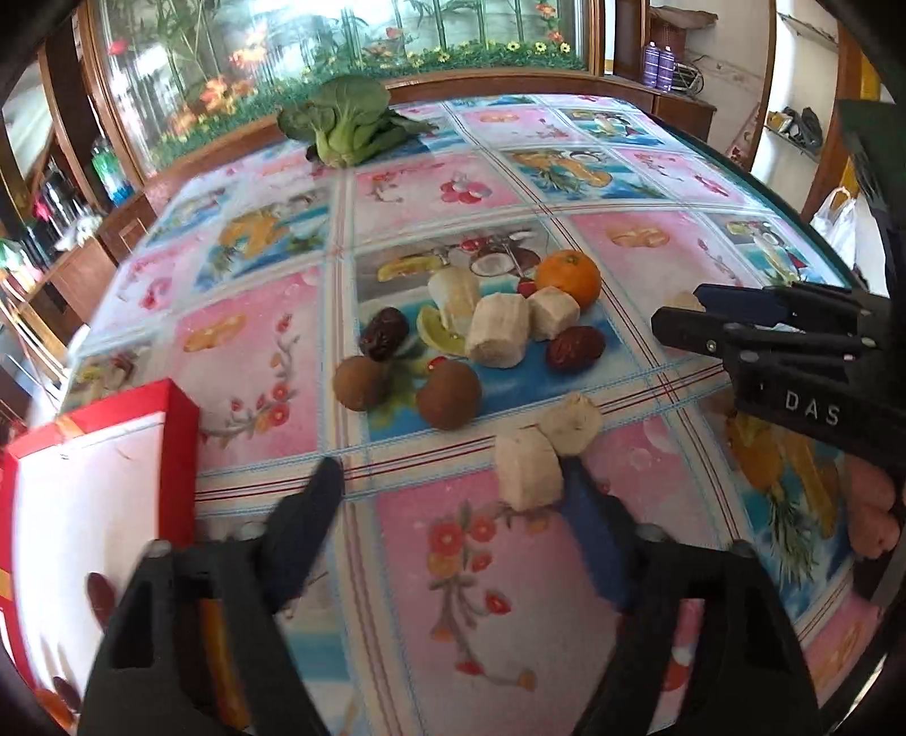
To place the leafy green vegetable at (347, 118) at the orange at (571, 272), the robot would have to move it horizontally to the right in the image.
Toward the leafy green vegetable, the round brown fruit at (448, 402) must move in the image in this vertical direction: up.
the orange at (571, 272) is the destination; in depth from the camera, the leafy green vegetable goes closer
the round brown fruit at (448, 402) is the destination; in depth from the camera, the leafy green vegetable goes closer
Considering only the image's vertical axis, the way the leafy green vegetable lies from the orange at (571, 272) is up.
